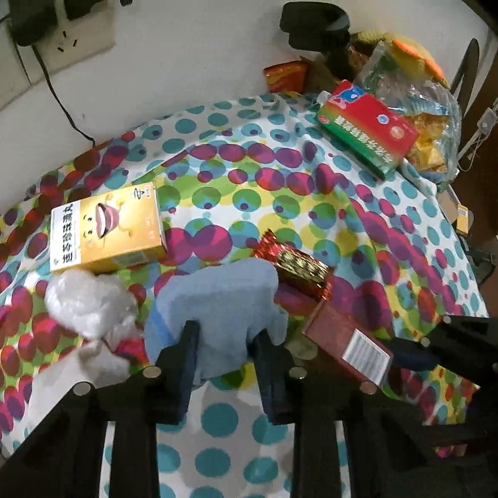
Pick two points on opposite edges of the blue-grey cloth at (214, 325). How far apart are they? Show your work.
True span ≈ 5.8 cm
Edge pixels: (200, 269), (227, 372)
Span in pixels = √((227 − 200)² + (372 − 269)²) = 106 px
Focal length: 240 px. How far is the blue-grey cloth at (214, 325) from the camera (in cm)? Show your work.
Distance from the camera = focal length × true span / span in pixels = 240 × 5.8 / 106 = 13.1 cm
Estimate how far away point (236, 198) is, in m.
0.193
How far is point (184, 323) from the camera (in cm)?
11.8
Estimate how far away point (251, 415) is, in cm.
12.9
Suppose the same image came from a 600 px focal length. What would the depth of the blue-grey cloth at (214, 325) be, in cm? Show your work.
Distance from the camera = focal length × true span / span in pixels = 600 × 5.8 / 106 = 32.8 cm
